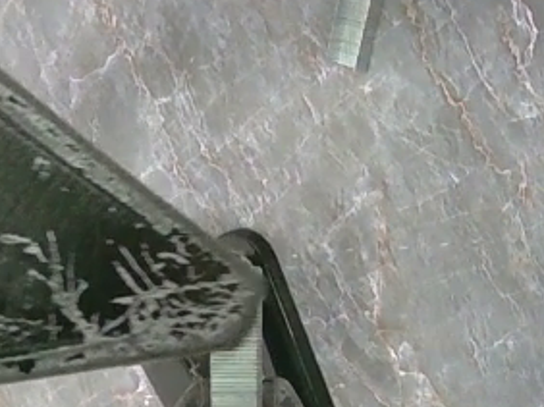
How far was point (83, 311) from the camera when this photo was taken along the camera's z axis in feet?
0.330

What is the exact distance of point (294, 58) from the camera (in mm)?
282

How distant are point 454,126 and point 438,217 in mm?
30

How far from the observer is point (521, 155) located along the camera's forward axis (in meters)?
0.231

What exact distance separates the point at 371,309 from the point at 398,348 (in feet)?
0.056

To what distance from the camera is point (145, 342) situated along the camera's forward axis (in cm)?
10.3

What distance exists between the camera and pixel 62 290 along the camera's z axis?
0.327 feet

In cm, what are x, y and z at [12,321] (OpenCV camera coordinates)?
(-3.4, 1.5, 9.7)

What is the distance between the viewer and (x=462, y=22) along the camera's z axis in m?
0.239

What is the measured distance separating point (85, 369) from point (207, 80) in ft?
0.729

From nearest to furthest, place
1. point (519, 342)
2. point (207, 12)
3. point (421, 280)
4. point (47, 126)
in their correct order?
point (47, 126) < point (519, 342) < point (421, 280) < point (207, 12)

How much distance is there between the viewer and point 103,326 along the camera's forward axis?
0.101 meters

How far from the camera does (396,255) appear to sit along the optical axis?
26.4 centimetres

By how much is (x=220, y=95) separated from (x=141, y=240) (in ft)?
0.688

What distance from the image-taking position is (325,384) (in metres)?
0.290

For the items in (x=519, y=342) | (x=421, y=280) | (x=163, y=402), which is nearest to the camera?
(x=519, y=342)

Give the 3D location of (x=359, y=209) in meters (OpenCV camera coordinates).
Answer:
(0.031, 0.003, 0.271)

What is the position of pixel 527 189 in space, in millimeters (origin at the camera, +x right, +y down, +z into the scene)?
(77, -4, 231)

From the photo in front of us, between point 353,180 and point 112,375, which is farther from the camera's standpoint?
point 112,375

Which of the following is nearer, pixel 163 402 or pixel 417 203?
pixel 417 203

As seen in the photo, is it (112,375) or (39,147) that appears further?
(112,375)

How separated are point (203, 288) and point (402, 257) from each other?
0.166m

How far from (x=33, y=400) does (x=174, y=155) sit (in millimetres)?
201
